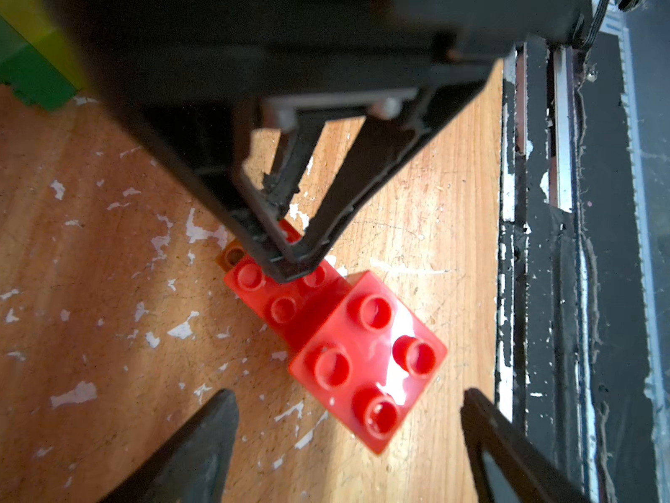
Q: Which is closer: pixel (211, 430), pixel (578, 317)?
A: pixel (211, 430)
Q: Which is closer: pixel (45, 178), pixel (516, 457)?
A: pixel (516, 457)
Q: Which is closer: pixel (444, 171), pixel (202, 359)?
A: pixel (202, 359)
Q: camera to pixel (11, 465) distance pls
(in millimetres)
A: 148
